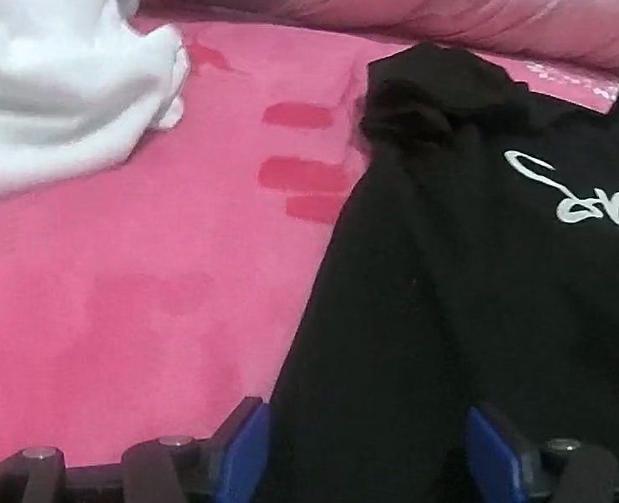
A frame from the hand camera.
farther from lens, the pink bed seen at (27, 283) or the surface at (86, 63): the surface at (86, 63)
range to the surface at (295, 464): 14.1cm
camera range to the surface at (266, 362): 18.3cm
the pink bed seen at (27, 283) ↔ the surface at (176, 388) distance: 6.7cm
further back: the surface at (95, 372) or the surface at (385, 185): the surface at (385, 185)
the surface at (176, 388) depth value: 16.6cm
